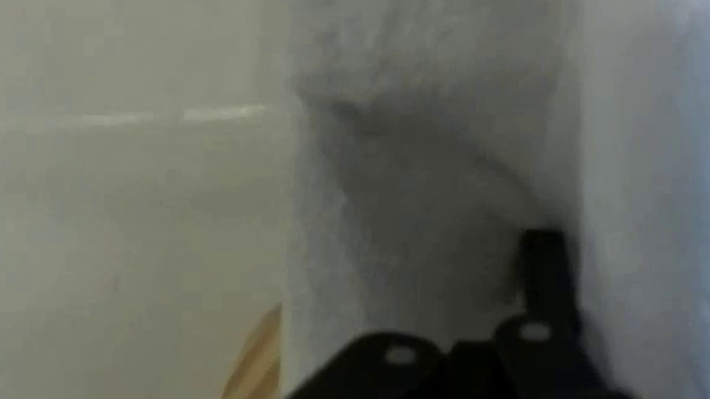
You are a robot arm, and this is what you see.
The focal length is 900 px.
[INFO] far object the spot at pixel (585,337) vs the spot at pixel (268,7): the spot at pixel (268,7)
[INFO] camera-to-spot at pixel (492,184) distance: 15.6 cm
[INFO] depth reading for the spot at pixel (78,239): 18.8 cm
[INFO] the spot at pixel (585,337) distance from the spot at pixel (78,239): 10.7 cm
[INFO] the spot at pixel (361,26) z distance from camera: 14.7 cm
